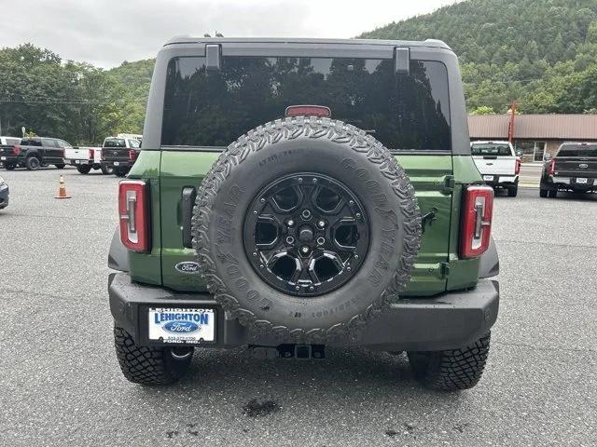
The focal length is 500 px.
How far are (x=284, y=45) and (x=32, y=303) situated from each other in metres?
3.60

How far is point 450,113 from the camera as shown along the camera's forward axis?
269cm

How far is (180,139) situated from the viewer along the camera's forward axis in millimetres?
2672

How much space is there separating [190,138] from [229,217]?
68cm

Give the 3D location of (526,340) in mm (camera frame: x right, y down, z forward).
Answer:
(1814, 931, 3988)

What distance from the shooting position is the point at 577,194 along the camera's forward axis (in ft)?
57.5

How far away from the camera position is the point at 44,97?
58.8 m

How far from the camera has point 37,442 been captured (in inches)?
97.6

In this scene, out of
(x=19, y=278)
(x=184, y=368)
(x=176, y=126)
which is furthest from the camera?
(x=19, y=278)

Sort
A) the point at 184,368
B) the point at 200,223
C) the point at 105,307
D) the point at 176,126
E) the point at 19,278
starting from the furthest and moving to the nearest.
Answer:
the point at 19,278 > the point at 105,307 > the point at 184,368 > the point at 176,126 > the point at 200,223

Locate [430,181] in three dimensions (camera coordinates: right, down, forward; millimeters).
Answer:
(678, -218, 2574)

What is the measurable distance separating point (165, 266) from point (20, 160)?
2629cm

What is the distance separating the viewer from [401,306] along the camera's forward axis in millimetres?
2492

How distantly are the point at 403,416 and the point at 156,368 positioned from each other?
57.0 inches

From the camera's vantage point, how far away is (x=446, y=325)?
2.51m

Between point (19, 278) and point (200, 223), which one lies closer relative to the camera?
point (200, 223)

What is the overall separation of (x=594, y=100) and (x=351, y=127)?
84136mm

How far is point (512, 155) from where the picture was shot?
49.4 feet

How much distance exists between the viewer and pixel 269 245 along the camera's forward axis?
2.29 m

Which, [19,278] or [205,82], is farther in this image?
[19,278]

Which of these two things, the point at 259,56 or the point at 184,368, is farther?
the point at 184,368

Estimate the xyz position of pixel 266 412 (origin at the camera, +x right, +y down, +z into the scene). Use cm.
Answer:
(-18, 106, 282)

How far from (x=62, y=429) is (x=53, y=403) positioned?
0.33 metres
